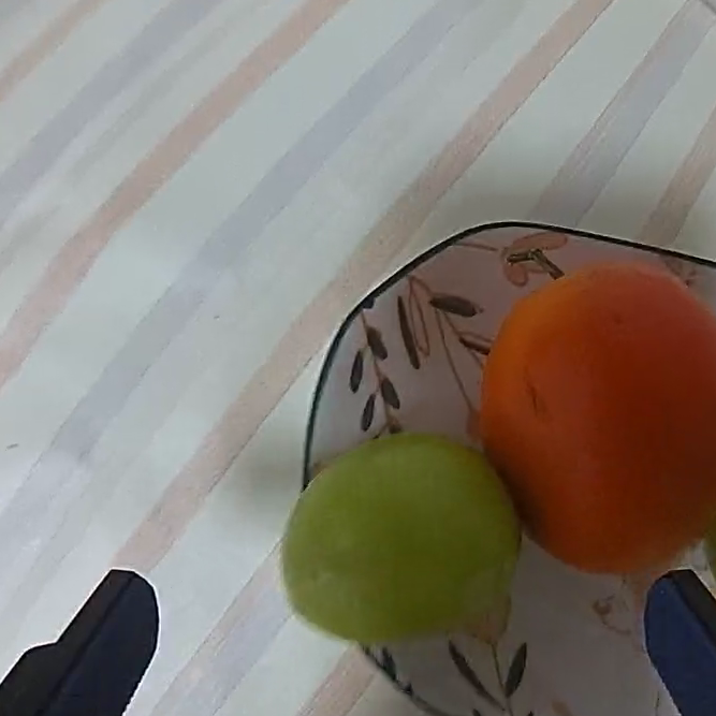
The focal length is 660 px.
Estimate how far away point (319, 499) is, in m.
0.157
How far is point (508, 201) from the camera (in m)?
0.232
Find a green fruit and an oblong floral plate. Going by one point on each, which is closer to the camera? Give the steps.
Green fruit: pixel (402, 540), depth ~ 14.8 cm
Oblong floral plate: pixel (568, 661), depth ~ 20.1 cm
Comparison: 14.8 < 20.1
Answer: green fruit
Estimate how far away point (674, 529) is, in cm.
15.7
